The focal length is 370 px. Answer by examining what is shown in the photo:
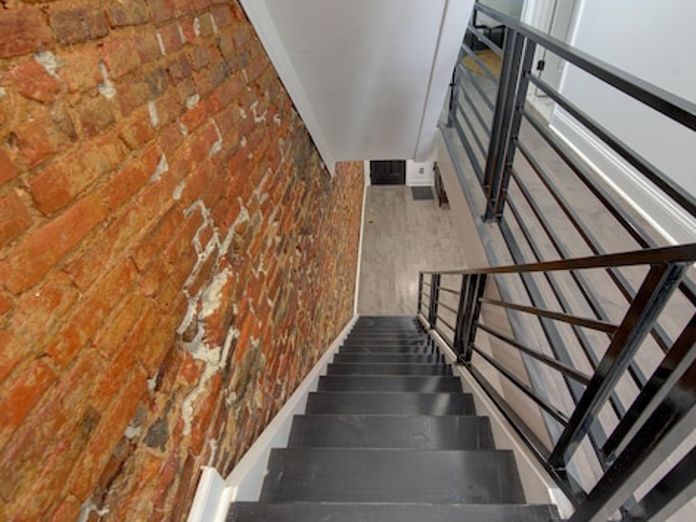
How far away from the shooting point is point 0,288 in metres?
0.51

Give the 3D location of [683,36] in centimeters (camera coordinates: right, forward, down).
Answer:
(189, 186, -126)

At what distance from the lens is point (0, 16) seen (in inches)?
20.4

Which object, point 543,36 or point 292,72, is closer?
point 543,36

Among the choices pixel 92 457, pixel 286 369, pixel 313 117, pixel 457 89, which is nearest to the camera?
pixel 92 457

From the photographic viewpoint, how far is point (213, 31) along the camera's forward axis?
1056 mm

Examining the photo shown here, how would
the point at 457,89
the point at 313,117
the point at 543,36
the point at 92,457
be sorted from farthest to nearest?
the point at 457,89
the point at 313,117
the point at 543,36
the point at 92,457

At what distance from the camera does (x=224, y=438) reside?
107 centimetres

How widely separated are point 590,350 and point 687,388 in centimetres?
69

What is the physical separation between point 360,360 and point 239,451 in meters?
1.66

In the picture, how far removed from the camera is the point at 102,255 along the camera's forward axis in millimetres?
662

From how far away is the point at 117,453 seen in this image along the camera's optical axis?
713mm

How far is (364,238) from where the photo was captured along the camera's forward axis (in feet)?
18.3

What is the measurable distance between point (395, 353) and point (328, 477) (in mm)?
1771

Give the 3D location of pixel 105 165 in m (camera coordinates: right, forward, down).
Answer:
(-0.41, 0.67, -0.17)

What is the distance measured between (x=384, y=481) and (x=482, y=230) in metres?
1.38

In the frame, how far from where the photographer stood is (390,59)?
186 cm

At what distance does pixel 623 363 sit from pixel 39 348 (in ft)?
3.12

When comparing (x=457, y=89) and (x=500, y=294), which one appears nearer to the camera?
(x=500, y=294)

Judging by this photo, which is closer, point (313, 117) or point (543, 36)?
point (543, 36)

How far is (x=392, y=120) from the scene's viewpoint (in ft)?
8.30

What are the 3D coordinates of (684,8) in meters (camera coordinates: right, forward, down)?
(1.89, 1.85, -1.42)

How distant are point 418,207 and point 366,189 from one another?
1.00 metres
